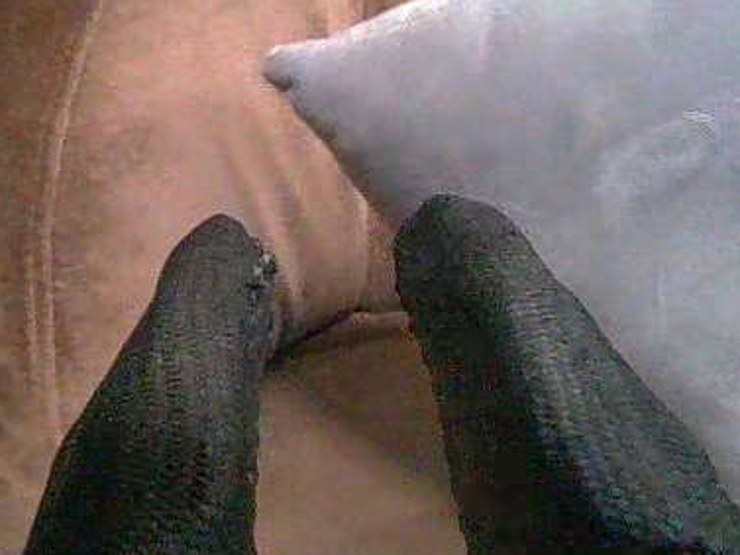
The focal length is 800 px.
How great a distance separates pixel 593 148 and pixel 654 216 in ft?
0.091

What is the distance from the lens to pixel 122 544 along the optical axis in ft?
0.188

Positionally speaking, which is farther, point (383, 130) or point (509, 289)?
point (383, 130)

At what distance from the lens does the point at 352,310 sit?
0.593 metres

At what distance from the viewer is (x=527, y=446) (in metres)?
0.067

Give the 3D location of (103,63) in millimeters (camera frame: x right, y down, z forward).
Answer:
(-119, -95, 337)

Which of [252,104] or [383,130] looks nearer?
[383,130]

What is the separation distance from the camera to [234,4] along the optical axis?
15.65 inches

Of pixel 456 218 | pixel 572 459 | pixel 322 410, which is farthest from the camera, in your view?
pixel 322 410

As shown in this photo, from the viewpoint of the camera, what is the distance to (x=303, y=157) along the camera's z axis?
46.6 centimetres

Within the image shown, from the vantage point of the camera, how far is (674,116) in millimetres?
243

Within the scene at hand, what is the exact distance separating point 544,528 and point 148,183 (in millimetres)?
314

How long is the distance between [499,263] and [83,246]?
0.920 feet

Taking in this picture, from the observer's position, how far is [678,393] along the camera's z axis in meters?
0.273

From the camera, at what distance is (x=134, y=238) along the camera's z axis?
0.345 m

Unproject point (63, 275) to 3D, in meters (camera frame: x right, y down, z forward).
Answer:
(-0.127, 0.000, 0.321)

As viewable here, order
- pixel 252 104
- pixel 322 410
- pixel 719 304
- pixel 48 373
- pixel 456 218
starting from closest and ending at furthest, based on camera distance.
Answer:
pixel 456 218 → pixel 719 304 → pixel 48 373 → pixel 252 104 → pixel 322 410

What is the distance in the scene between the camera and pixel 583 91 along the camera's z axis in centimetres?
24.9

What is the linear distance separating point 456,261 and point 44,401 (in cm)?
28.9

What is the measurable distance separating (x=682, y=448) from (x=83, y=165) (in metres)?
0.305

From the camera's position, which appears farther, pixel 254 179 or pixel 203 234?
pixel 254 179

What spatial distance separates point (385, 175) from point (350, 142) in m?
0.018

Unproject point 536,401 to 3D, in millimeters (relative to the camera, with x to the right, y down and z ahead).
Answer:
(13, 10, 66)
